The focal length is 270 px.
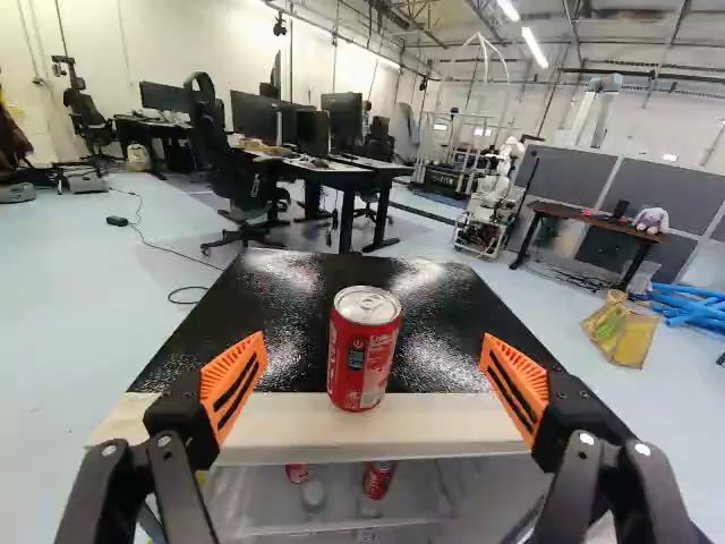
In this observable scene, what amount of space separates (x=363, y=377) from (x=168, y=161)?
590.1 centimetres

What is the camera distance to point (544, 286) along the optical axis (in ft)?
8.409

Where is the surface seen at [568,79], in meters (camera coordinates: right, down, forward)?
(4.250, -4.428, 5.754)

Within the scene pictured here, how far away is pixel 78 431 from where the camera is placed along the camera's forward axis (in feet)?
2.911

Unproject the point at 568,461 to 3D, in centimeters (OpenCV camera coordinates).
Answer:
(7.0, 6.4, 9.6)

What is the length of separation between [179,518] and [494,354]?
158mm

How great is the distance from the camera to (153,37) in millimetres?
4005

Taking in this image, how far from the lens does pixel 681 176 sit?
2335mm

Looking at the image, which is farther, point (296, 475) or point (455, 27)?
point (455, 27)

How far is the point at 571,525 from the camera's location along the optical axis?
0.077m

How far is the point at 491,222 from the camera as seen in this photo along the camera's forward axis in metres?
2.795

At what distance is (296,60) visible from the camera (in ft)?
17.972

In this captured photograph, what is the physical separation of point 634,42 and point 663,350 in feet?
23.687

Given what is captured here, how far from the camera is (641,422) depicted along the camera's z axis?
1.271 metres

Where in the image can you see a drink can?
(364, 349)

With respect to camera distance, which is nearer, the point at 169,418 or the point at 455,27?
the point at 169,418

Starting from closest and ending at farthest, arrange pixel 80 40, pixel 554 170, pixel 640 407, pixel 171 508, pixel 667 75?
pixel 171 508
pixel 640 407
pixel 554 170
pixel 80 40
pixel 667 75

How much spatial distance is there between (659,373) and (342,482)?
6.990ft
